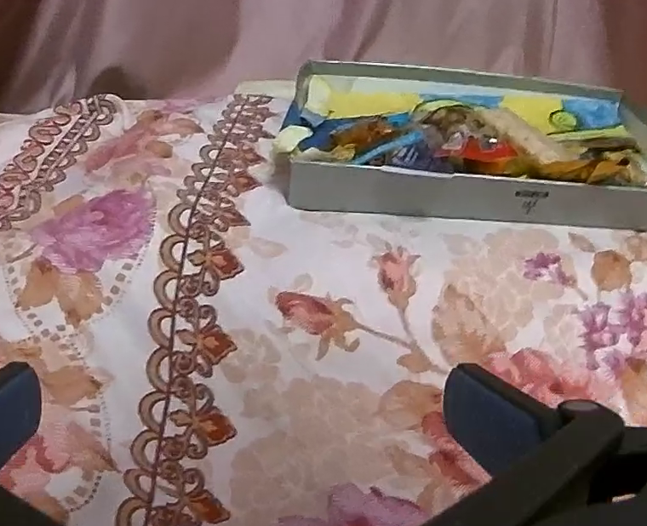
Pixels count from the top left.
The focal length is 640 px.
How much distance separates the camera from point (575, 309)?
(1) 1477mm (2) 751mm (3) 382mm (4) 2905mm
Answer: 3
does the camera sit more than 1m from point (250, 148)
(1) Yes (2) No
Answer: 2
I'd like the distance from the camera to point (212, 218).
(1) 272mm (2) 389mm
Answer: 2
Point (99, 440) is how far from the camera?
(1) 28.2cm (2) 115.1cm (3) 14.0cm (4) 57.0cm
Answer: 1
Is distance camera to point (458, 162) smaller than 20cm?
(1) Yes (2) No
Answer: 2
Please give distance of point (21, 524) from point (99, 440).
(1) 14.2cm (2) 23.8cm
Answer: 2
